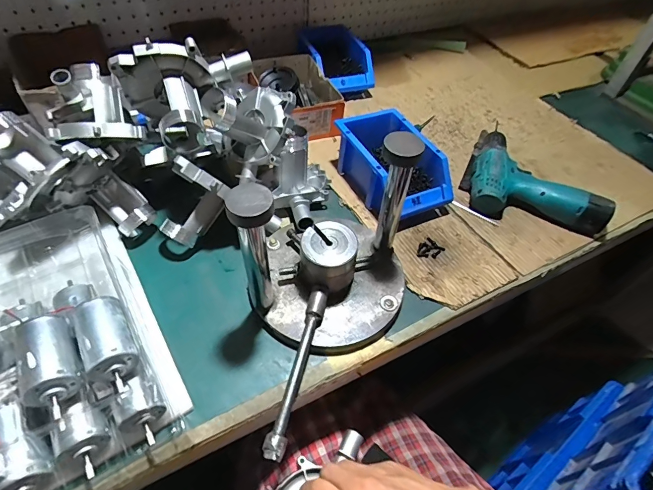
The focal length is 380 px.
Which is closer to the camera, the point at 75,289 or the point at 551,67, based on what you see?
the point at 75,289

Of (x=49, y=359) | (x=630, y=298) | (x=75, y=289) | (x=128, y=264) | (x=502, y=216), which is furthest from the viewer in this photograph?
(x=630, y=298)

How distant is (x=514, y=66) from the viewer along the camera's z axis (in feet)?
2.493

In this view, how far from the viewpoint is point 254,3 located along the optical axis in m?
0.742

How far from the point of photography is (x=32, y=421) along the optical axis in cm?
33.1

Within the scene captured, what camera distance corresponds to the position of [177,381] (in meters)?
0.403

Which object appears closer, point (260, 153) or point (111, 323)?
point (111, 323)

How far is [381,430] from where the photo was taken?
1.791ft

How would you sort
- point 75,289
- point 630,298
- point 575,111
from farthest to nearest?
point 630,298 > point 575,111 > point 75,289

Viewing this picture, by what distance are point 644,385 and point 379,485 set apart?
0.661m

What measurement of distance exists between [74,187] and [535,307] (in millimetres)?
1212

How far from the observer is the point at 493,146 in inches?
22.86

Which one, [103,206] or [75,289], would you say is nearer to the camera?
[75,289]

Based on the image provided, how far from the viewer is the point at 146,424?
0.349 metres

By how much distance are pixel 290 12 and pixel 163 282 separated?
611 mm

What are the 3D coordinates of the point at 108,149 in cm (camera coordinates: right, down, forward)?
(-26.5, -11.7, 46.6)

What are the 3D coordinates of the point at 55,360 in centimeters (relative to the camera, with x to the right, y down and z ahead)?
(-23.1, 9.8, 32.7)

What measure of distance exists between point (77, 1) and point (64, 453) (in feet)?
2.241

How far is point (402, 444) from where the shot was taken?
529 millimetres

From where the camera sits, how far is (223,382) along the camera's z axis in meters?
0.410

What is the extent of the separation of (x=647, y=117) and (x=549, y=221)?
32.6 centimetres

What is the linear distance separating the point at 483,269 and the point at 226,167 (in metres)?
0.411

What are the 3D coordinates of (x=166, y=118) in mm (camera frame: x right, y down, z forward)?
(-178, -141, 428)
